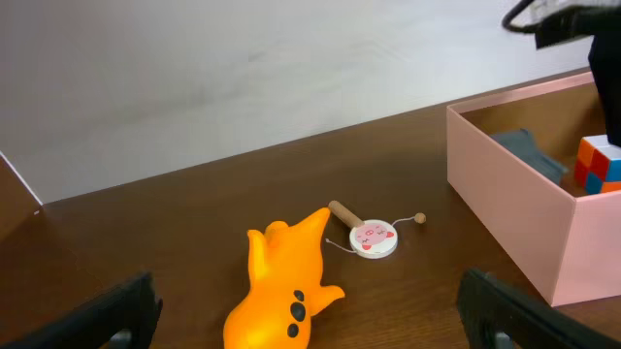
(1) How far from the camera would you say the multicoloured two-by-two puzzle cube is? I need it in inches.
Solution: 12.0
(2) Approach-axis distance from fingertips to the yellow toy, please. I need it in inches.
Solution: 3.1
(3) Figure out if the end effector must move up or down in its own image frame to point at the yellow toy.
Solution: down
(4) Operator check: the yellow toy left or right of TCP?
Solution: left
